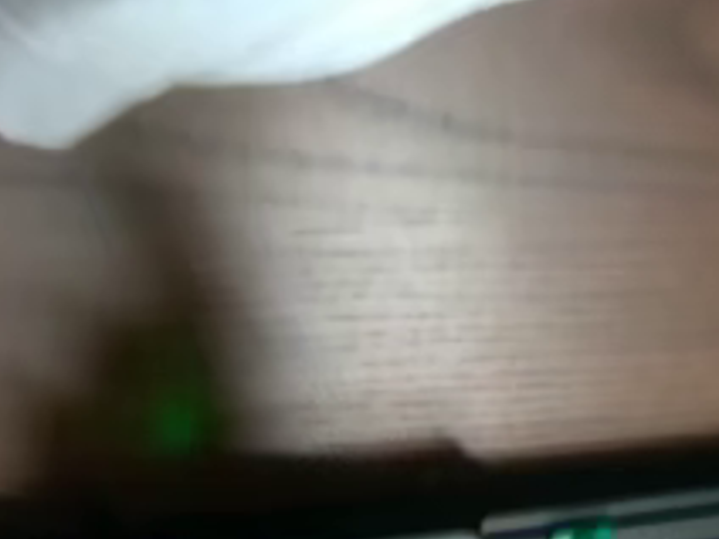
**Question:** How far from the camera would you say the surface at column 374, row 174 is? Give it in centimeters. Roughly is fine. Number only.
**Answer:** 32

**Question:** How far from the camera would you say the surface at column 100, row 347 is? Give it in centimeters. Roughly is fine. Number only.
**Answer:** 35

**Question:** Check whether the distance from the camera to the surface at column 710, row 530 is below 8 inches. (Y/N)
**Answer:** N

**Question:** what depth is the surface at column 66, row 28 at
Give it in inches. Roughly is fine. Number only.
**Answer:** 9

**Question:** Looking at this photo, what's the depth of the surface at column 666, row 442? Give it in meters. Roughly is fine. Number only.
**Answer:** 0.39

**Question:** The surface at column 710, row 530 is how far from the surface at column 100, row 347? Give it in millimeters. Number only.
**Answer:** 220

